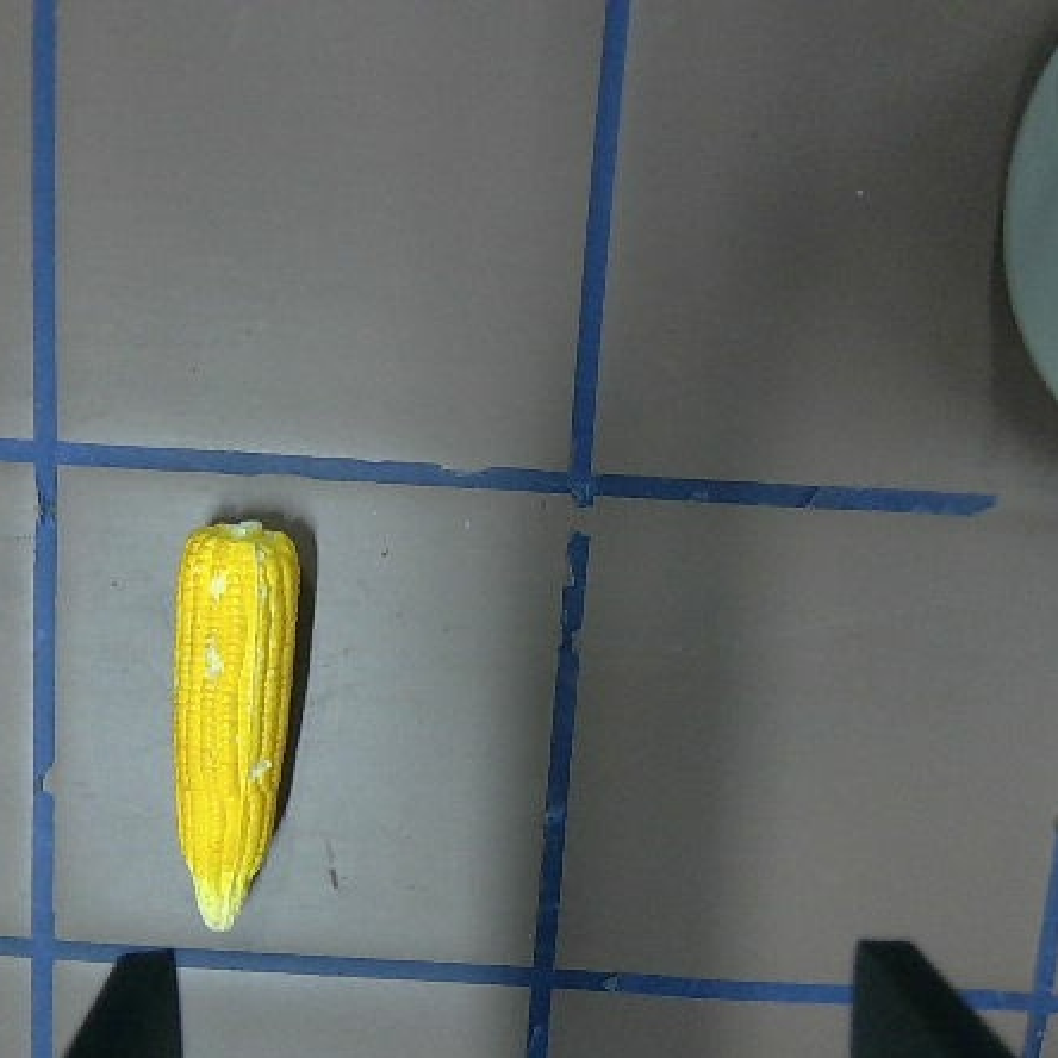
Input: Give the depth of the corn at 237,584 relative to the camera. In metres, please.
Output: 0.440 metres
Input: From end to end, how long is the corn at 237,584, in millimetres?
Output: 177 millimetres
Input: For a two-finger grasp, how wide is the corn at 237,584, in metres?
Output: 0.047 metres
